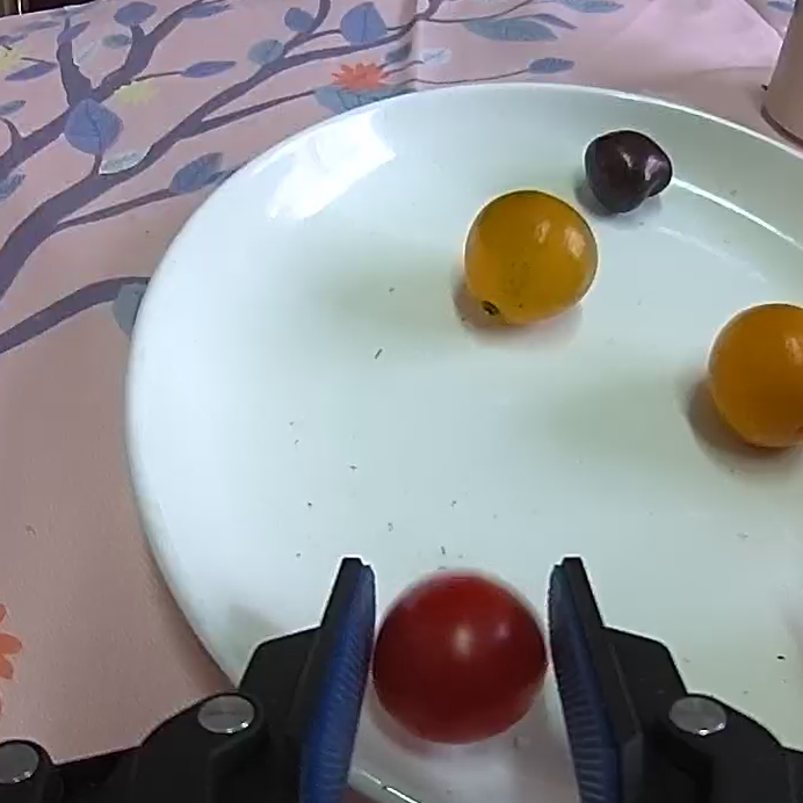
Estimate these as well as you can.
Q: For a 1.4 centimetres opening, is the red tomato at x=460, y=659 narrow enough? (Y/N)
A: N
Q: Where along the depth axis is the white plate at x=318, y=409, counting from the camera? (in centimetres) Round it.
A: Close to 18 centimetres.
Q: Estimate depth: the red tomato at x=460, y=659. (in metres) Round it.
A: About 0.10 metres from the camera.
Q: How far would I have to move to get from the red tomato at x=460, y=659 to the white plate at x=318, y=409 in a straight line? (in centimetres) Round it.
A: 9 centimetres or so.
